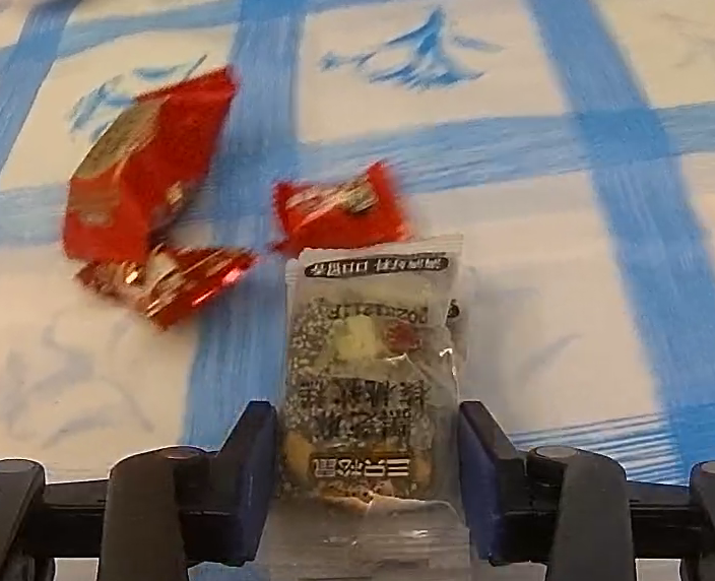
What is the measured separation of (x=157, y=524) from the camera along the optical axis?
0.080m

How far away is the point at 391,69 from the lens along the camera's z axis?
0.272m

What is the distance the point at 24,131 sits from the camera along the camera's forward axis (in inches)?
11.27

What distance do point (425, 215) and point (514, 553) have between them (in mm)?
141

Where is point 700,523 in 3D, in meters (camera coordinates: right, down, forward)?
(0.040, 0.028, 0.080)

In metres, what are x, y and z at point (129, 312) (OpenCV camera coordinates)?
(-0.068, 0.007, 0.221)

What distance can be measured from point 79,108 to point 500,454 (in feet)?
0.805

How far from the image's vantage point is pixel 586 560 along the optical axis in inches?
2.82

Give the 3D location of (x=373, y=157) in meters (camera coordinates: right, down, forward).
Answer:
(0.005, -0.043, 0.244)

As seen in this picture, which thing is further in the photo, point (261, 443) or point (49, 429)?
point (49, 429)

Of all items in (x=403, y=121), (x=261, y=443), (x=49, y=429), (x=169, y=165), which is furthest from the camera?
(x=403, y=121)

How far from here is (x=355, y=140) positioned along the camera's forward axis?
0.821ft

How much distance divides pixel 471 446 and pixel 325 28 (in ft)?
0.726

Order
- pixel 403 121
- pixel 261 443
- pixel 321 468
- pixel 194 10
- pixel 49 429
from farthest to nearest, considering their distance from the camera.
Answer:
pixel 194 10
pixel 403 121
pixel 49 429
pixel 321 468
pixel 261 443

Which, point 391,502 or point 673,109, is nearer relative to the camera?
point 391,502

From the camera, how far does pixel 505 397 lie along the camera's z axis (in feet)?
0.615

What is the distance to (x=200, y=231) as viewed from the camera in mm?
236

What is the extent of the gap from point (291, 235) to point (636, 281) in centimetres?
9.7

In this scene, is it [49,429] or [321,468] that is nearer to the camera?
[321,468]

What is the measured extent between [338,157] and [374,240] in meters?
0.043

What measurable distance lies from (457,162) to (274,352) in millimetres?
86

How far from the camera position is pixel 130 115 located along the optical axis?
9.16 inches

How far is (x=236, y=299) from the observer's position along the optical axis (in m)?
0.219
